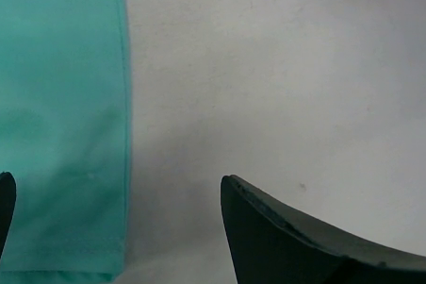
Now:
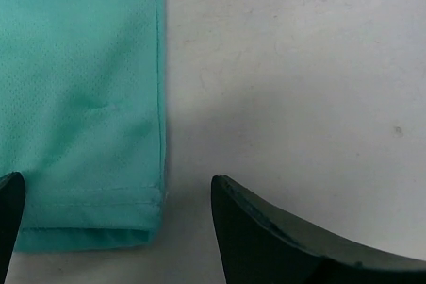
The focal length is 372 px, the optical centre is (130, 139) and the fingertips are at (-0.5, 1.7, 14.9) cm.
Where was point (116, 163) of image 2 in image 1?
[88, 220]
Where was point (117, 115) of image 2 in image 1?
[92, 182]
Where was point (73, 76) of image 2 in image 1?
[59, 152]
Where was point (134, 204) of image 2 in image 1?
[102, 252]
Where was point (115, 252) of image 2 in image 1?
out of view
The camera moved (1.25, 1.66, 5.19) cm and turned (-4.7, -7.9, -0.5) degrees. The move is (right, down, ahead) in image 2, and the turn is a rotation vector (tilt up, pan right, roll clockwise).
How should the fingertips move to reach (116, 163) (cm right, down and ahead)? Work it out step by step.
Match in image 1: (88, 220)
Lens distortion: small
Without the rotation = (88, 220) rotated by (4.7, 7.9, 0.5) degrees = (139, 188)
Shift in y = 188 - 163 = 25 px
Pixels from centre = 188 - 139 = 49 px
Depth = (focal length * move down - pixels from centre * move ahead) / shift = (372 * 1.66 - 49 * 5.19) / 25 = (617.52 - 254.31) / 25 = 363.21 / 25 = 14.5 cm
Right of the camera = (x - centre x) * depth / focal length = (116 - 130) * 14.5 / 372 = -0.5 cm
Down from the camera = (y - centre y) * depth / focal length = (163 - 139) * 14.5 / 372 = 0.9 cm
Offset = (right, down, depth) - fingertips = (-0.5, 0.9, 14.5) - (-0.5, 1.7, 14.9) = (0.0, -0.8, -0.4) cm
Between the fingers? yes
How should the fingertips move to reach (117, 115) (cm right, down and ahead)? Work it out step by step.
Match in image 1: (92, 182)
Lens distortion: small
Without the rotation = (92, 182) rotated by (4.7, 7.9, 0.5) degrees = (143, 151)
Shift in y = 151 - 115 = 36 px
Pixels from centre = 151 - 139 = 12 px
Depth = (focal length * move down - pixels from centre * move ahead) / shift = (372 * 1.66 - 12 * 5.19) / 36 = (617.52 - 62.28) / 36 = 555.24 / 36 = 15.4 cm
Right of the camera = (x - centre x) * depth / focal length = (117 - 130) * 15.4 / 372 = -0.5 cm
Down from the camera = (y - centre y) * depth / focal length = (115 - 139) * 15.4 / 372 = -1.0 cm
Offset = (right, down, depth) - fingertips = (-0.5, -1.0, 15.4) - (-0.5, 1.7, 14.9) = (0.0, -2.7, 0.5) cm
Between the fingers? no
